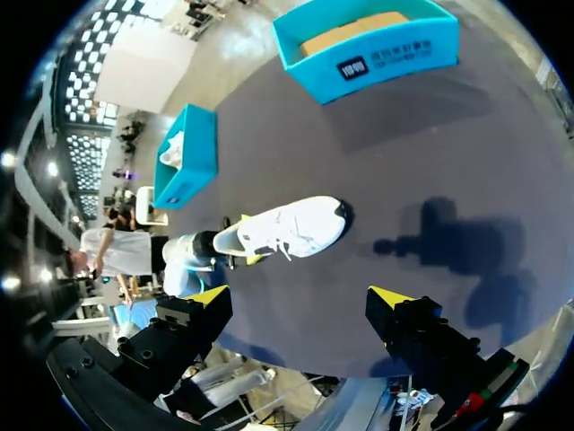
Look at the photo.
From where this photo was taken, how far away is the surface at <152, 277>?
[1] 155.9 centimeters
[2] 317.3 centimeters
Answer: 2
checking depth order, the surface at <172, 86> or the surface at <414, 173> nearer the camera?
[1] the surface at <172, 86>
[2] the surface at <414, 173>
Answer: 2
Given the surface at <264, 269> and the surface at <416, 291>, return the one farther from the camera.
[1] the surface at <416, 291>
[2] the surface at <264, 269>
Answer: 2
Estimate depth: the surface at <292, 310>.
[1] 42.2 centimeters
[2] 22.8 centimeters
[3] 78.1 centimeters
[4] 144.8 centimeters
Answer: 1
